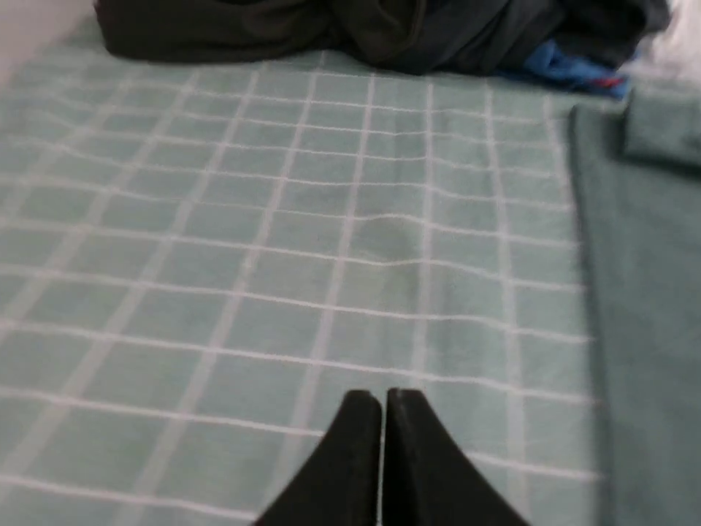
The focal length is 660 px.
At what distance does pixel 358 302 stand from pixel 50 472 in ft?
0.514

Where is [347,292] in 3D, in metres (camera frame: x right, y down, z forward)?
(-0.001, 0.015, 0.344)

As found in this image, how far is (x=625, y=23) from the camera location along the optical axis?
1.786 ft

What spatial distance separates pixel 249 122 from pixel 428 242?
18.3 cm

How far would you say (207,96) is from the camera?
518mm

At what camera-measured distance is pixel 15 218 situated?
37.7cm

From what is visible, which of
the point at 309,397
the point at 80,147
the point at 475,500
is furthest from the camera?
the point at 80,147

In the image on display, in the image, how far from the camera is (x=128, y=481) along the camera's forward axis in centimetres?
25.0

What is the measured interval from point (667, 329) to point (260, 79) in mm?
367

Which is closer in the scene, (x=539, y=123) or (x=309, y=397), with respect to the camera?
(x=309, y=397)

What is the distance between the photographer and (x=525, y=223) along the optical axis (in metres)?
0.404

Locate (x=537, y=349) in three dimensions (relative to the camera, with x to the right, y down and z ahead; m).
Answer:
(0.092, 0.043, 0.322)

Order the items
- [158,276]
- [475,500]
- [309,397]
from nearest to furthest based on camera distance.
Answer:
[475,500], [309,397], [158,276]

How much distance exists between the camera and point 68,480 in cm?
24.9

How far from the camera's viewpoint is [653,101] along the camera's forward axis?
51.6cm

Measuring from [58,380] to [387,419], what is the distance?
8.77 inches

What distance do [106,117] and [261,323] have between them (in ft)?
0.806

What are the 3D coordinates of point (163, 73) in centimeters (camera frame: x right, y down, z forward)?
(-15.1, -15.4, 54.6)

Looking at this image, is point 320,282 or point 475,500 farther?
point 320,282

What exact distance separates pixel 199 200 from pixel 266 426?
0.176m

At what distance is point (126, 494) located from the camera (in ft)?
0.809

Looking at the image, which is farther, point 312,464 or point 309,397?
point 309,397

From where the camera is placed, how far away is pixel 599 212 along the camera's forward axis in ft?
1.365
